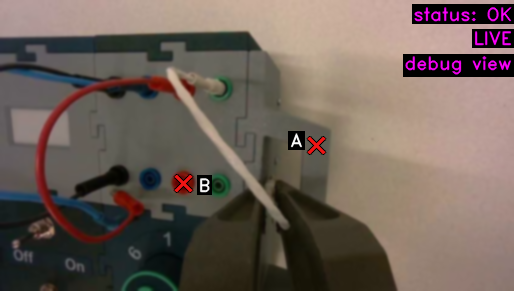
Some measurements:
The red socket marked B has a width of 1.4 cm.
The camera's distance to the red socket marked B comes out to 15.8 cm.
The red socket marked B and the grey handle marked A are 8.2 cm apart.
